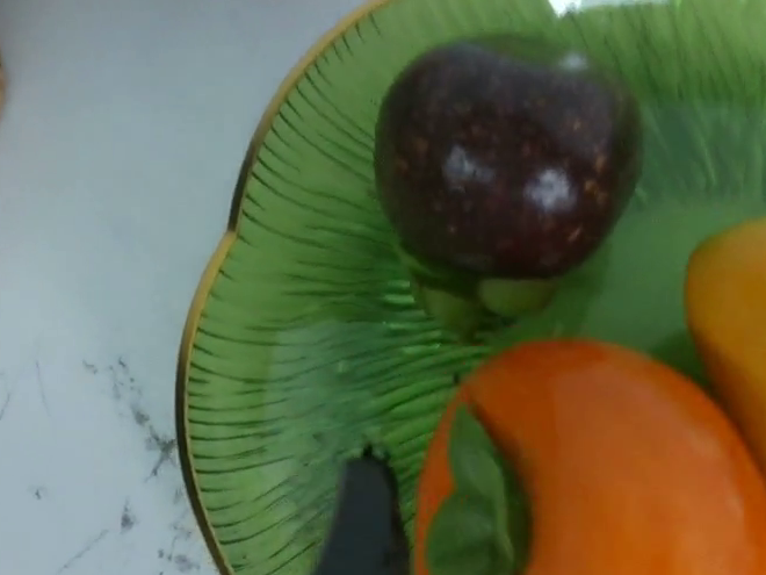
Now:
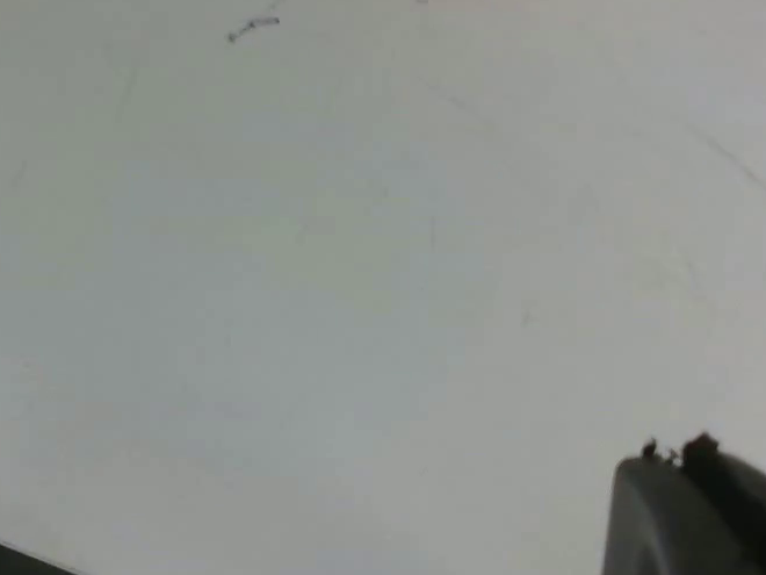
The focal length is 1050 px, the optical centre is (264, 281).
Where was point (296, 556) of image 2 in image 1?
out of view
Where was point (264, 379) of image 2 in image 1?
out of view
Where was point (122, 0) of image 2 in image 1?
out of view
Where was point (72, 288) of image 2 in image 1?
out of view
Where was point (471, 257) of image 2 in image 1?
out of view
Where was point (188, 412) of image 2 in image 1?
out of view
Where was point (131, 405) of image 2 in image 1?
out of view
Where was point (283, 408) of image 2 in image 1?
out of view
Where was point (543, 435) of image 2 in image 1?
out of view
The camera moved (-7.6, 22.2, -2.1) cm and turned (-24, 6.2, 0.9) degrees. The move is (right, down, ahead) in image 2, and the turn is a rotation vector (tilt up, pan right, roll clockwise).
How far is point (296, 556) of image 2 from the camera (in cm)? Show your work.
In image 1: out of view, so can't triangulate
Depth ≈ 32.9 cm
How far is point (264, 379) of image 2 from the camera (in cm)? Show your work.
In image 1: out of view, so can't triangulate
Depth ≈ 32.7 cm
